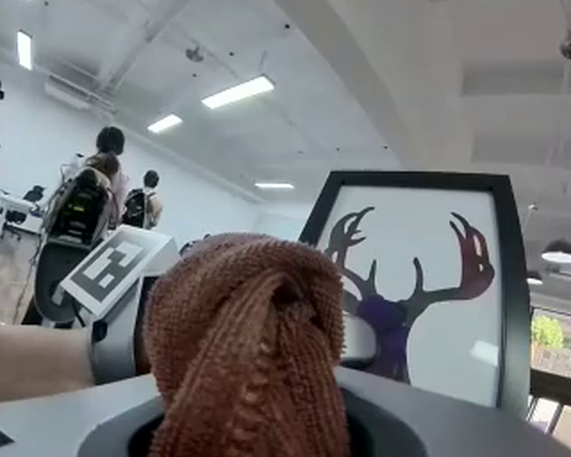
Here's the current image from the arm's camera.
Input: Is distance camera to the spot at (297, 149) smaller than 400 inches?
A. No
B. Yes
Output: B. Yes
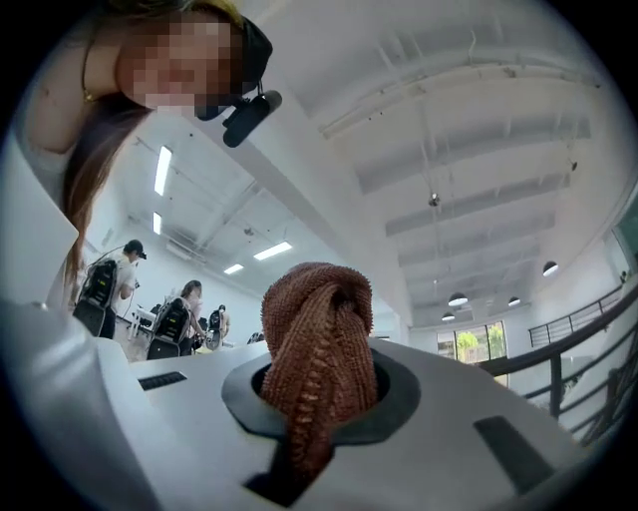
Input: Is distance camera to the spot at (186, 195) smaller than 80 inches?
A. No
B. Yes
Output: A. No
